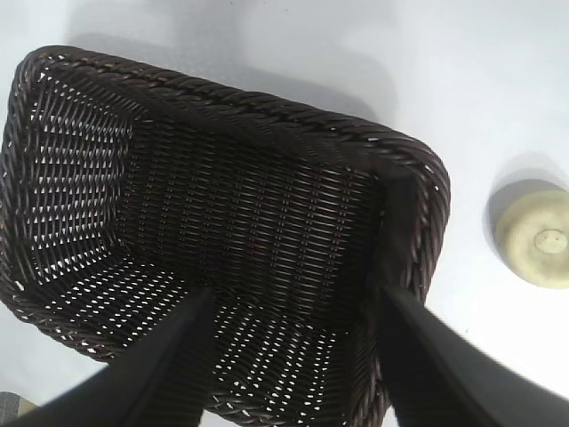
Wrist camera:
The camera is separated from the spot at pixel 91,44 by 38 centimetres.
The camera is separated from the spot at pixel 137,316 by 31 centimetres.
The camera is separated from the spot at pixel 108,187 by 36 centimetres.
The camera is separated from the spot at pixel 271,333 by 33 centimetres.
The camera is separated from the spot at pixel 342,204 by 33 centimetres.
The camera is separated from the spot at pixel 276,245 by 35 centimetres.
